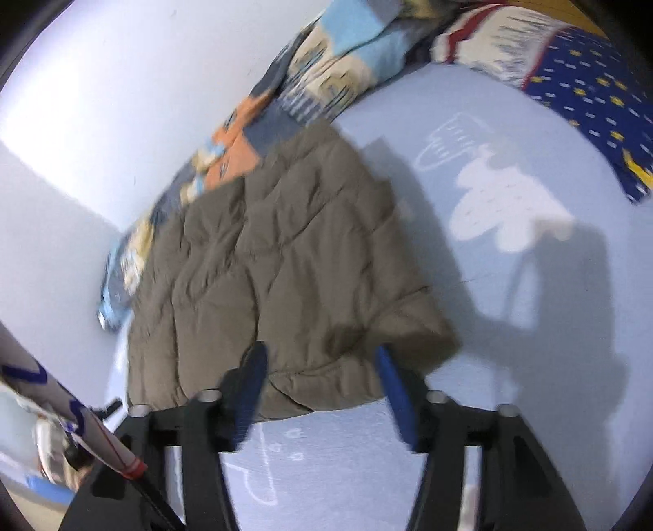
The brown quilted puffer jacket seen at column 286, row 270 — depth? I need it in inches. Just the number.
6.8
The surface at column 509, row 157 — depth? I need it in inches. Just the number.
7.4
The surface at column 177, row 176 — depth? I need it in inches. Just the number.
24.2
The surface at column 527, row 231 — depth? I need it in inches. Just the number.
6.1
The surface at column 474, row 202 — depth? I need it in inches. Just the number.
7.7
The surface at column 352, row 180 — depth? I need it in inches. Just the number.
7.3
